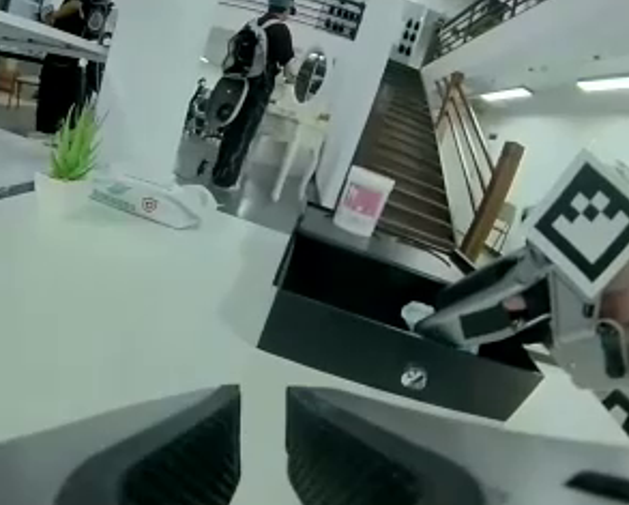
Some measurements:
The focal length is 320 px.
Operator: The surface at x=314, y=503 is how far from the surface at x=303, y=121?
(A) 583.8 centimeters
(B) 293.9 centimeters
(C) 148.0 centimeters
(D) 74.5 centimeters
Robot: (B) 293.9 centimeters
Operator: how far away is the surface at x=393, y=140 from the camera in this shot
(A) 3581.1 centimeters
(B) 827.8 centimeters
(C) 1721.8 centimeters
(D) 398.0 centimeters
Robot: (D) 398.0 centimeters
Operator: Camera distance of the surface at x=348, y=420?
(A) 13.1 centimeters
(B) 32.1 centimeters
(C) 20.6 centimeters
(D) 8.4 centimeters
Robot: (D) 8.4 centimeters
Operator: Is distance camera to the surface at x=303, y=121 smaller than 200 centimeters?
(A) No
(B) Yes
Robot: (A) No
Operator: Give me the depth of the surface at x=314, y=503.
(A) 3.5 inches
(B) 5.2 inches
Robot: (A) 3.5 inches
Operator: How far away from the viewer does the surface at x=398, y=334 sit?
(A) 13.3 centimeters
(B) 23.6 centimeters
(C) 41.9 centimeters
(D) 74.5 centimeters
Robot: (B) 23.6 centimeters
